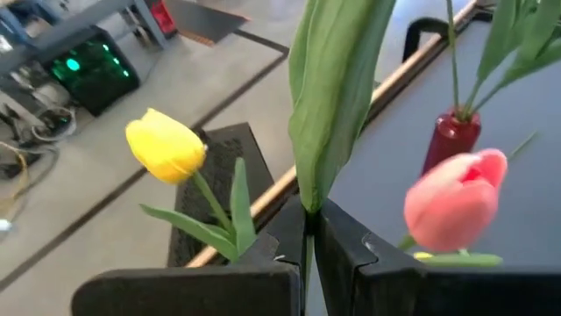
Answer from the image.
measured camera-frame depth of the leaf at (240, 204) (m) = 0.202
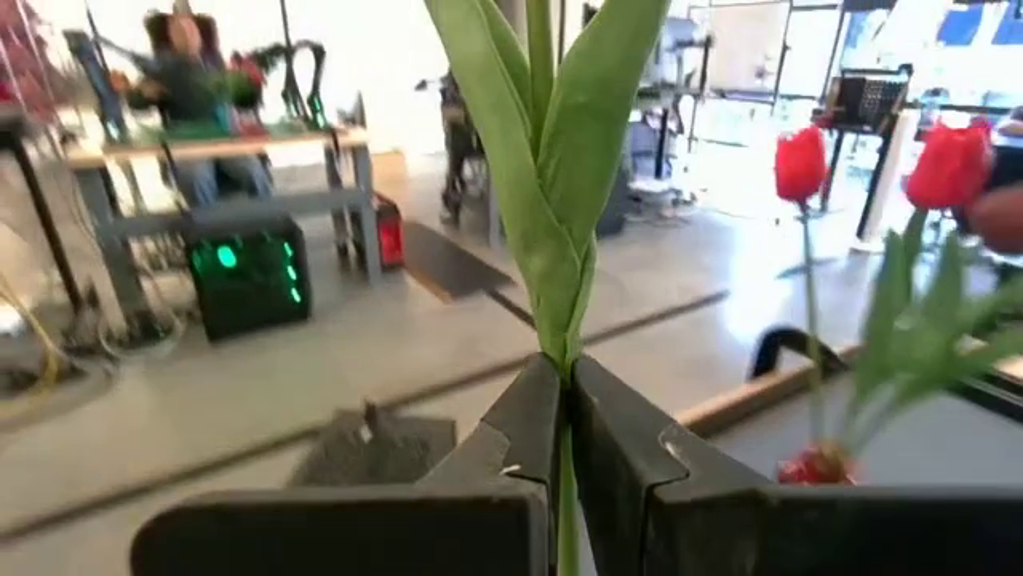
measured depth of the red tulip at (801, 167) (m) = 0.311
